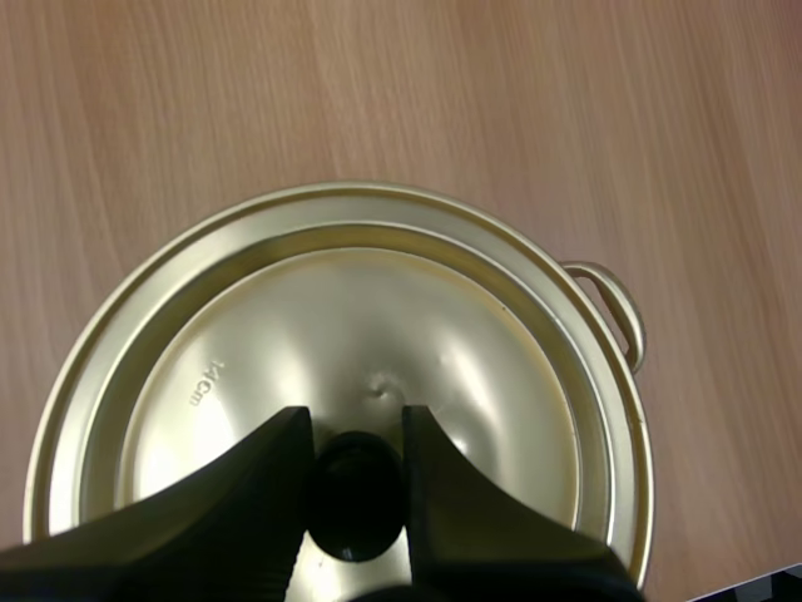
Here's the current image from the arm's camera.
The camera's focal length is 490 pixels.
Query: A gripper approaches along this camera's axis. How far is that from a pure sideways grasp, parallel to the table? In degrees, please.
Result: 76
